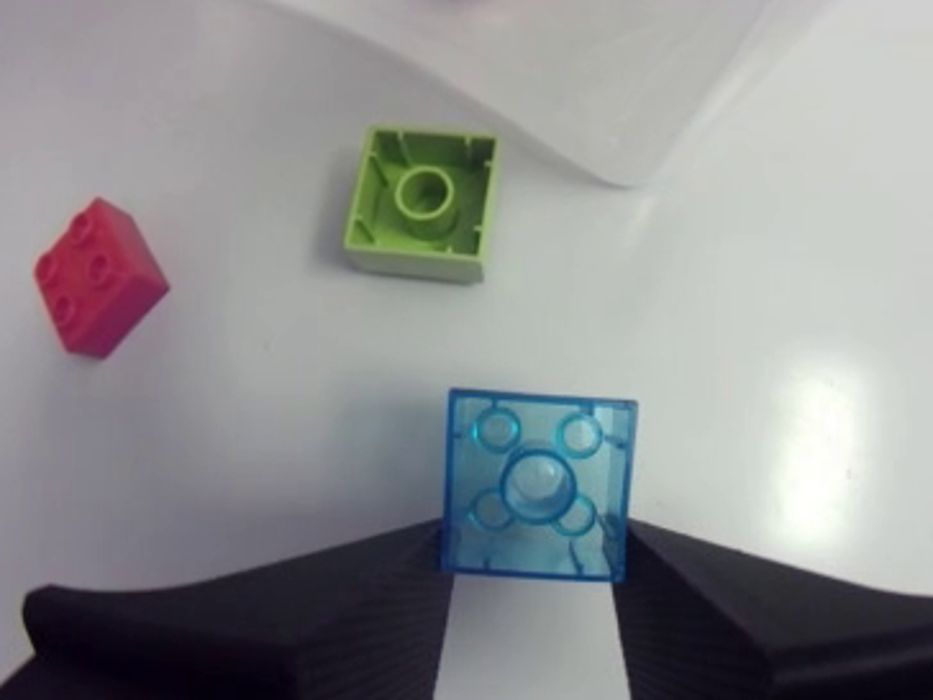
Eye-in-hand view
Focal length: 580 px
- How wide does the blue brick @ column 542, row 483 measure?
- Just about 31 mm.
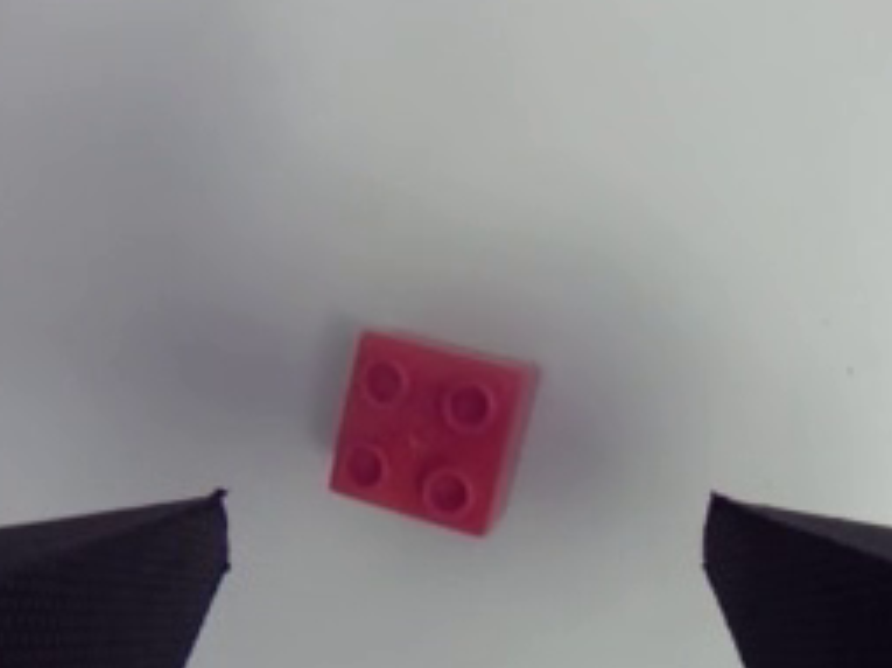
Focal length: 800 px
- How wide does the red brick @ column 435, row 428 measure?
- Just about 33 mm.
